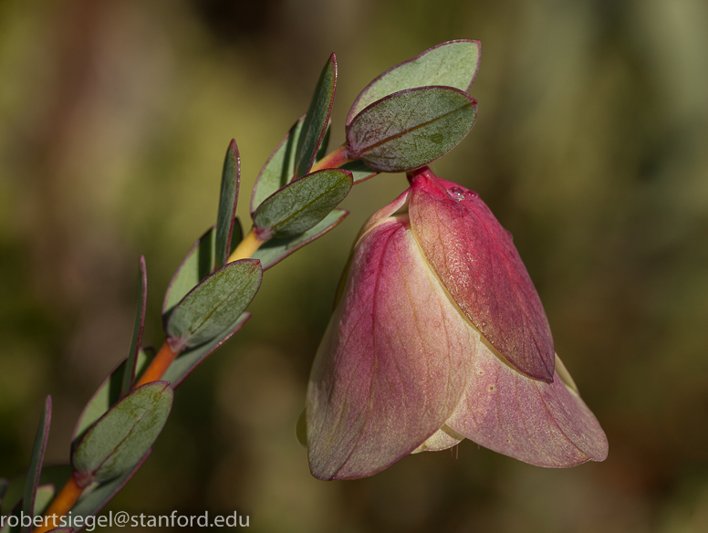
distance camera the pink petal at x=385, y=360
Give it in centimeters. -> 9.9 cm
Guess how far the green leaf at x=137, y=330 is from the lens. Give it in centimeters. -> 10.2 cm
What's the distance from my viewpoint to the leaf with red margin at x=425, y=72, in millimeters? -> 103 mm
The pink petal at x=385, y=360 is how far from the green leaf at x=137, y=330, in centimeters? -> 3.6 cm
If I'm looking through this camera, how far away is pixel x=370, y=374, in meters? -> 0.100 m
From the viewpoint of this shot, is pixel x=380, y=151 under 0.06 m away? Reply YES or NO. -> NO
